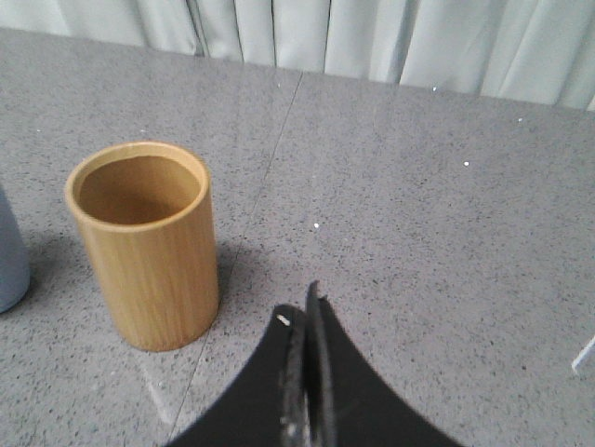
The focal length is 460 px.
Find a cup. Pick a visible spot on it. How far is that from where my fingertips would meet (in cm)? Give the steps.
Where the fingertips would meet: pixel (306, 338), depth ≈ 11.7 cm
Cup: pixel (139, 195), depth ≈ 31.4 cm
Ahead = object depth - fingertip depth = 31.4 - 11.7 = 19.7 cm
Right of the fingertips ≈ -10.8 cm
Down from the fingertips ≈ -4.4 cm
Total distance = sqrt(ahead^2 + right^2 + down^2) = sqrt(19.7^2 + (-10.8)^2 + (-4.4)^2) = 22.9 cm
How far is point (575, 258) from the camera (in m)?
0.431
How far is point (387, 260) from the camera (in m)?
0.415
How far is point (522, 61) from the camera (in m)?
0.602
